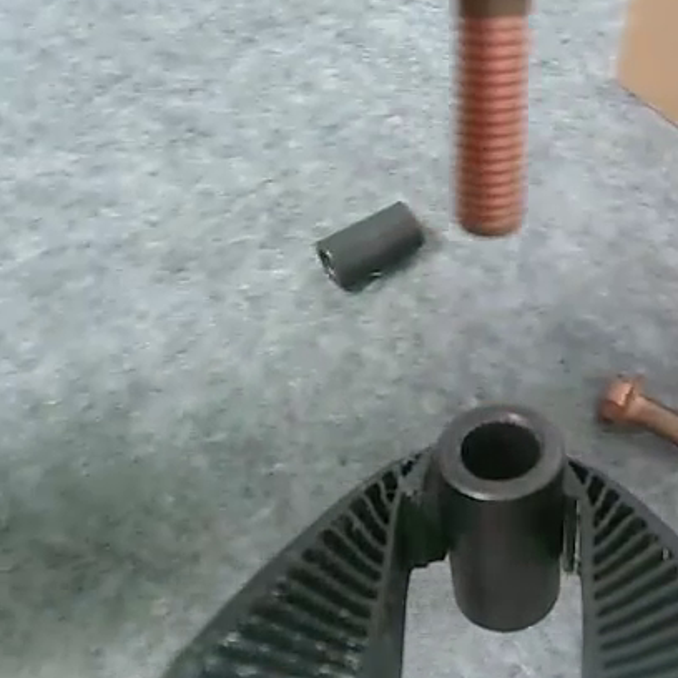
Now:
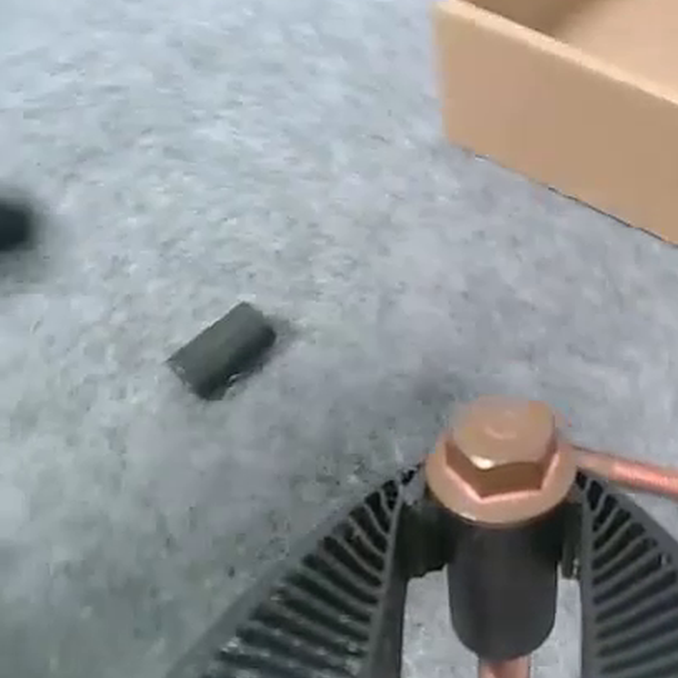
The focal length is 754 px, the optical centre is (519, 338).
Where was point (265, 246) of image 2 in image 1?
[423, 151]
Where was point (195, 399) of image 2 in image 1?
[334, 287]
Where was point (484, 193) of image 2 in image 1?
[648, 146]
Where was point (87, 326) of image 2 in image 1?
[243, 192]
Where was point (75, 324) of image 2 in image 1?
[232, 187]
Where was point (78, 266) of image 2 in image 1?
[243, 130]
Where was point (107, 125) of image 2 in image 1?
out of view
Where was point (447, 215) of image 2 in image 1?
[607, 160]
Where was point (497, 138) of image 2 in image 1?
[676, 92]
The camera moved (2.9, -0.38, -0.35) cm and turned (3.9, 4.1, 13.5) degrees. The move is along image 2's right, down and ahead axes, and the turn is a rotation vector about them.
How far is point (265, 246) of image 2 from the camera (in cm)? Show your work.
Same point in image 1: (423, 151)
Lens distortion: small
Without the rotation = (423, 151) rotated by (-3.9, -4.1, -13.5) degrees = (334, 236)
Disparity in x = 334 - 265 = 69 px
Pixels from centre = 334 - 519 = -185 px
Depth = (focal length * move right - pixels from centre * move ahead) / disparity = (754 * 2.9 - (-185) * (-0.35)) / 69 = (2186.6 - 64.75) / 69 = 2121.85 / 69 = 30.8 cm
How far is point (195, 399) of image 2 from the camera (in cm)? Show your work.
Same point in image 1: (334, 287)
Lens distortion: small
Without the rotation = (334, 287) rotated by (-3.9, -4.1, -13.5) degrees = (275, 389)
Disparity in x = 275 - 195 = 80 px
Pixels from centre = 275 - 519 = -244 px
Depth = (focal length * move right - pixels from centre * move ahead) / disparity = (754 * 2.9 - (-244) * (-0.35)) / 80 = (2186.6 - 85.4) / 80 = 2101.2 / 80 = 26.3 cm
